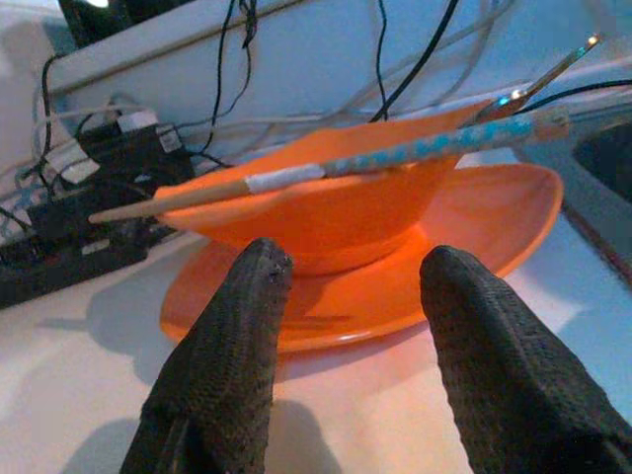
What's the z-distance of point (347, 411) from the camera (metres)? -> Approx. 0.133 metres.
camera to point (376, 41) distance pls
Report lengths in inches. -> Approx. 18.3 inches.
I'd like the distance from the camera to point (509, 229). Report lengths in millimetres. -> Approx. 199 millimetres.
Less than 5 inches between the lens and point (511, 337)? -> Yes.
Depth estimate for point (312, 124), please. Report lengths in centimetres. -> Approx. 53.3 centimetres.
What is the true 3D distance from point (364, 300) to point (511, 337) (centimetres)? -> Approx. 12.2 centimetres.
